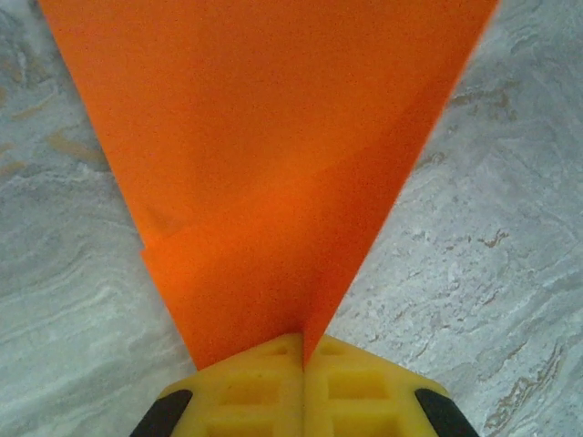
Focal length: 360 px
Looking down the gripper's axis, the fingertips are behind the folded orange paper located at (274, 155) by 1.5 cm.
For pointing at the folded orange paper located at (274, 155), the required shift in the wrist image is up.
Lining my fingers up with the folded orange paper located at (274, 155) takes a sideways move of 0.7 cm left.
